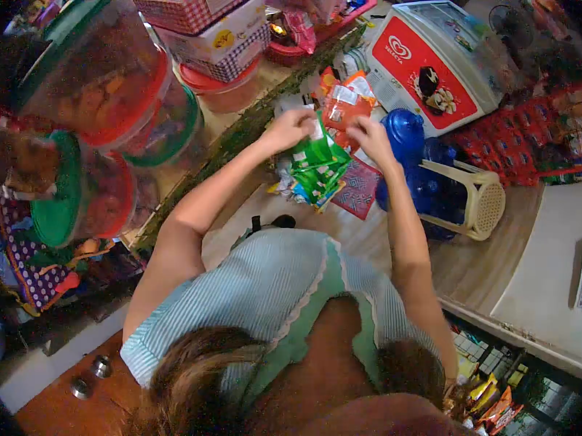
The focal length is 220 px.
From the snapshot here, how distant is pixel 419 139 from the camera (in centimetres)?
104.0

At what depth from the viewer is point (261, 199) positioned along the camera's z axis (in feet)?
4.238

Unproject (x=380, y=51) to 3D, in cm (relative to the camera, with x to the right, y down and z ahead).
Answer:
(51.7, -96.5, 94.6)

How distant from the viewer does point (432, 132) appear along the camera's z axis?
3.337 feet

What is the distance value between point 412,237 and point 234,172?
32.9 centimetres

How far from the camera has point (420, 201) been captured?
1000mm

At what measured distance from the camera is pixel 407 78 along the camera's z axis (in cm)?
94.0

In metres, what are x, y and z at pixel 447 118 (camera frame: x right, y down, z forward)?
(0.847, -0.539, 0.895)

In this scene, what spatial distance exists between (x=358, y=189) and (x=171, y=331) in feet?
4.518

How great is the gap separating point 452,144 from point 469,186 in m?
0.392

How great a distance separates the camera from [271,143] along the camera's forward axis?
36.2 cm

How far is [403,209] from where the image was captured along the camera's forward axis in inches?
14.83

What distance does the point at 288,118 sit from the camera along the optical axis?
1.193 ft

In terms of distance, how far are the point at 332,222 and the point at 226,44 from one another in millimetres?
1195

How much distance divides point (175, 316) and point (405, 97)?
4.703 ft

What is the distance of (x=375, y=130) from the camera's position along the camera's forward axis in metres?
0.392

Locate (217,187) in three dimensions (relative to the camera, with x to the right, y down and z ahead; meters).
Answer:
(-0.117, -0.049, 0.343)

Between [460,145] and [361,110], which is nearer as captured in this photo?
[361,110]

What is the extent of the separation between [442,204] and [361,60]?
74.3 centimetres
